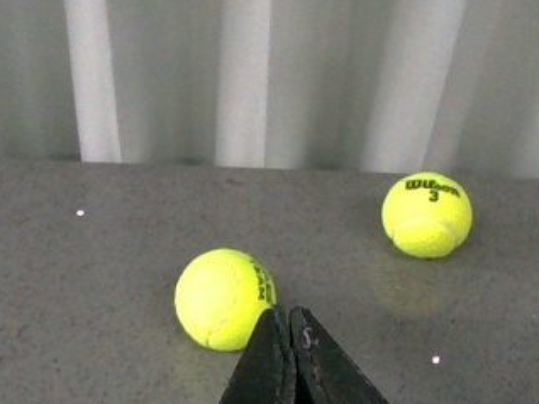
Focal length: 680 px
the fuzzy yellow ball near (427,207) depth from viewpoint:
52.1 cm
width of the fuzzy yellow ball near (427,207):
6.9 cm
